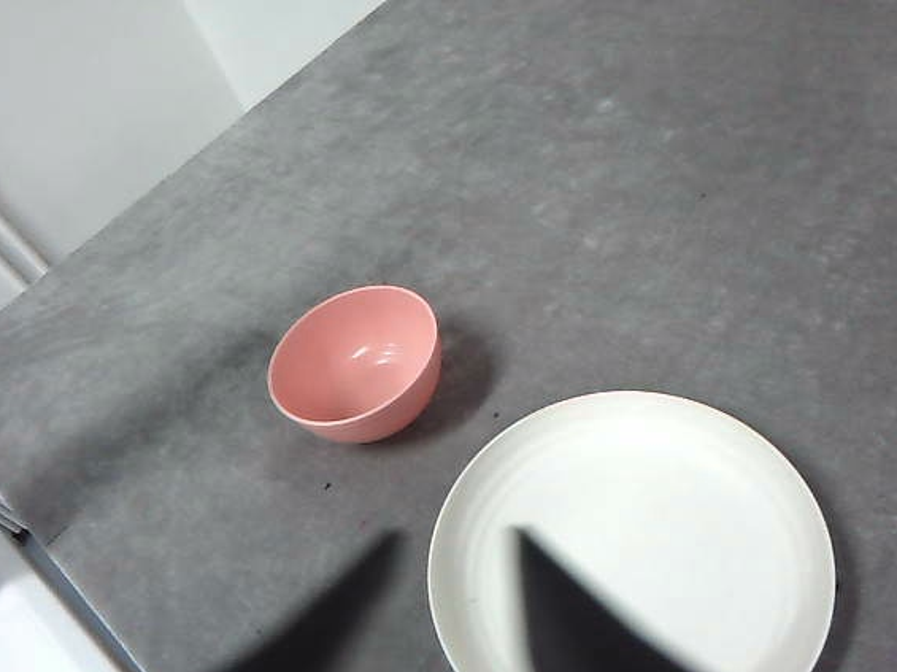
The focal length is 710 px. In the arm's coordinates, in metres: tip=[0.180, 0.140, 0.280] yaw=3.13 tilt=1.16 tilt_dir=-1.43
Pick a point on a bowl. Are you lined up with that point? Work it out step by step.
Bowl: at (356, 364)
Spot straight below the gripper: below the picture
Gap right in the picture ≈ -0.155 m
Gap up in the picture ≈ 0.309 m
Picture right, in the arm's axes = (cos(yaw), sin(yaw)) = (cos(3.13), sin(3.13)) = (-1.000, 0.012)
Picture up, in the arm's axes = (-sin(yaw), cos(yaw)) = (-0.012, -1.000)
Move = gap right · picture right + gap up · picture up = -0.155 · (-1.000, 0.012) + 0.309 · (-0.012, -1.000) = (0.151, -0.311) m
Goal = tip + move = (0.180, 0.140) + (0.151, -0.311) = (0.331, -0.171) m
Length of the move = √(0.151² + (-0.311)²) = 0.346 m
Lined up (within 0.02 m)? 0.346 ≥ 0.02, so no
